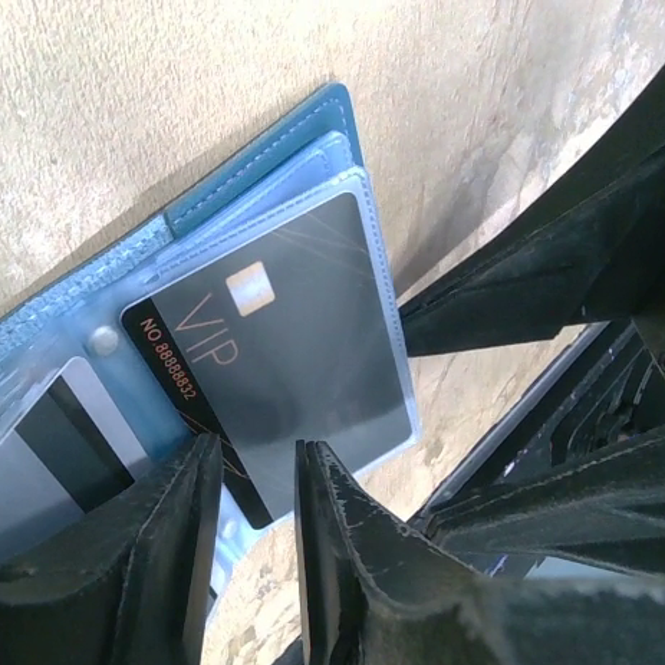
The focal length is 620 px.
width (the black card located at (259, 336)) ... 2 inches
